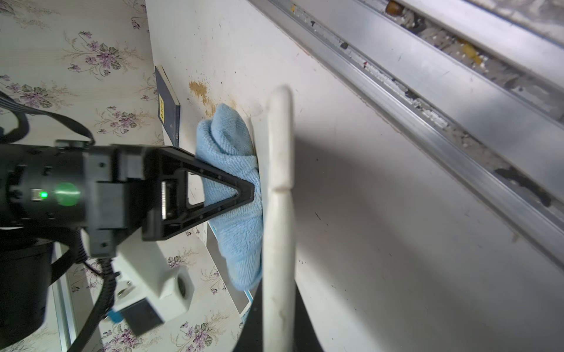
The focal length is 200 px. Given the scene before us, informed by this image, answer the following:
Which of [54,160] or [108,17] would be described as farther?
[108,17]

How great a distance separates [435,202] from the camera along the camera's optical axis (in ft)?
0.422

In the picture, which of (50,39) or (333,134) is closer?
(333,134)

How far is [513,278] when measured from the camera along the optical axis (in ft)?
0.362

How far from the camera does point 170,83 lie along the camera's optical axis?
0.498m

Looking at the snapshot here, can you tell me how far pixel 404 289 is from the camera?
163 millimetres

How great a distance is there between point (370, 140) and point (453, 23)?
0.234 feet

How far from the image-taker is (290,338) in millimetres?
62

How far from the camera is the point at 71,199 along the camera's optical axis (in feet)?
0.402

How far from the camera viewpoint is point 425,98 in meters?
0.118

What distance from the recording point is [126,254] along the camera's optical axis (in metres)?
0.132

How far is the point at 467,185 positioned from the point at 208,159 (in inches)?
6.67

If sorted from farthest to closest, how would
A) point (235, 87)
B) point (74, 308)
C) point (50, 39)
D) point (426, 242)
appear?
point (74, 308), point (50, 39), point (235, 87), point (426, 242)

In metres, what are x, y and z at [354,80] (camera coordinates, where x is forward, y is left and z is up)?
(0.147, -0.057, 0.065)

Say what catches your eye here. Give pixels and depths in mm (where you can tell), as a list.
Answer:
- tablet (279, 146)
- cloth (231, 152): 154 mm

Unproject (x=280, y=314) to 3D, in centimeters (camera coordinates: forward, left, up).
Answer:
(6.3, -0.1, -4.2)

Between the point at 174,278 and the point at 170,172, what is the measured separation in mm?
79

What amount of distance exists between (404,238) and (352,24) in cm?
15.1
